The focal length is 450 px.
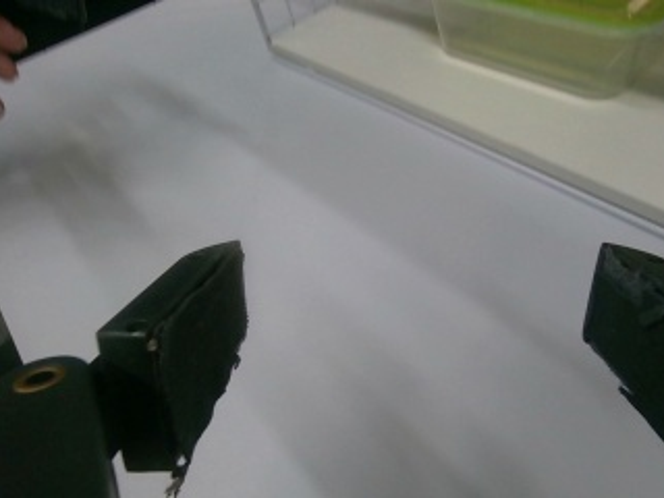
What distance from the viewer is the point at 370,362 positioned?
19.4 centimetres

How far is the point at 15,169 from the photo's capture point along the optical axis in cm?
35.7

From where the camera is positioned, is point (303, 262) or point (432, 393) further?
point (303, 262)

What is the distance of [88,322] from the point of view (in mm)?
245

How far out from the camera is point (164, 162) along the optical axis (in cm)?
32.2

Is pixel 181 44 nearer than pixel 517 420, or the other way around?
pixel 517 420

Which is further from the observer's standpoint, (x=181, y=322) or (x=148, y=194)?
(x=148, y=194)

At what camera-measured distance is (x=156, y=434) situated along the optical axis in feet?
0.22

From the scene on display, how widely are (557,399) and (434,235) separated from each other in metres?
0.10

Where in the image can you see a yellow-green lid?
[590,9]

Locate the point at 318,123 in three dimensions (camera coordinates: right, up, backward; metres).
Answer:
(-0.009, 0.087, -0.313)

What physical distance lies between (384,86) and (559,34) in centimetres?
11.0

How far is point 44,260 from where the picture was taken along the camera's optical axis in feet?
0.93

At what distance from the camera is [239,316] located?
9.2cm

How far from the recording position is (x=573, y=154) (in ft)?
0.73

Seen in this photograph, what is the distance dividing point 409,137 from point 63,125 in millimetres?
288

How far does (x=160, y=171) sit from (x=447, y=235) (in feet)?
0.66

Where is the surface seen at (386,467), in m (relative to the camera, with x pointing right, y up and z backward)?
(0.021, -0.081, -0.166)
